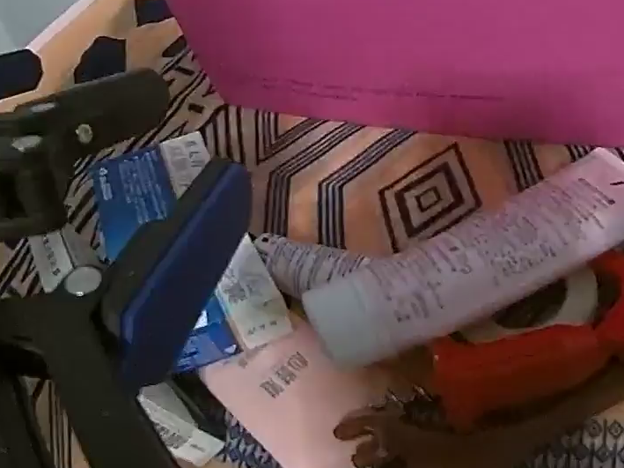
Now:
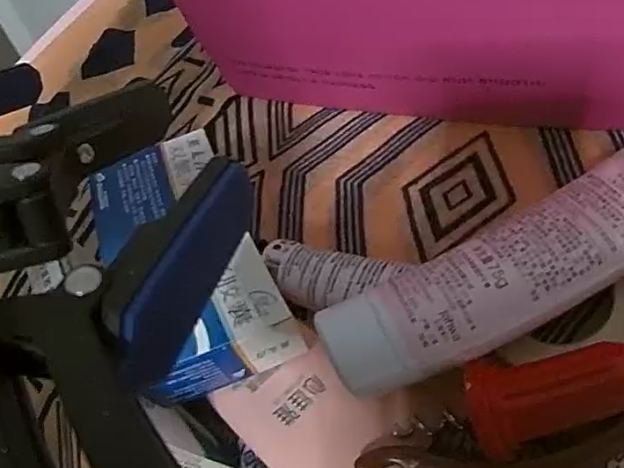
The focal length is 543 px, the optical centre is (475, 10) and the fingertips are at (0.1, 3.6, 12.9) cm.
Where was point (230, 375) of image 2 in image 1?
[223, 350]
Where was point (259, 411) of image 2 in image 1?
[247, 384]
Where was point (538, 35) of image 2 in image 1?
[502, 57]
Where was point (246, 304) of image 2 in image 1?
[240, 284]
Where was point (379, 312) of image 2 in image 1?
[360, 292]
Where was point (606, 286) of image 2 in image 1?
[560, 276]
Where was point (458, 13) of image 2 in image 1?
[431, 35]
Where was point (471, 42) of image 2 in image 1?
[443, 61]
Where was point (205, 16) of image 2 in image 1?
[198, 28]
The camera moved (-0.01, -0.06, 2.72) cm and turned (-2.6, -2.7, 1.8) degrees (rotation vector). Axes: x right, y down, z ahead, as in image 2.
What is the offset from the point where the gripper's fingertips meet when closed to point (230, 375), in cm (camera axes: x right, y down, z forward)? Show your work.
Match in image 1: (223, 350)
Lens distortion: too large to triangulate
Depth ≈ 13.6 cm
Right of the camera ≈ -8.1 cm
Down from the camera ≈ 12.1 cm
Offset = (right, down, depth) − fingertips = (-8.1, 12.1, 13.6) − (0.1, 3.6, 12.9) = (-8.2, 8.5, 0.7) cm
Between the fingers? no
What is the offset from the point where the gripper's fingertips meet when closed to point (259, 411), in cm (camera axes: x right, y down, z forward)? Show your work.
Match in image 1: (247, 384)
Lens distortion: too large to triangulate
Depth ≈ 13.4 cm
Right of the camera ≈ -7.3 cm
Down from the camera ≈ 13.4 cm
Offset = (right, down, depth) − fingertips = (-7.3, 13.4, 13.4) − (0.1, 3.6, 12.9) = (-7.4, 9.8, 0.5) cm
Between the fingers? no
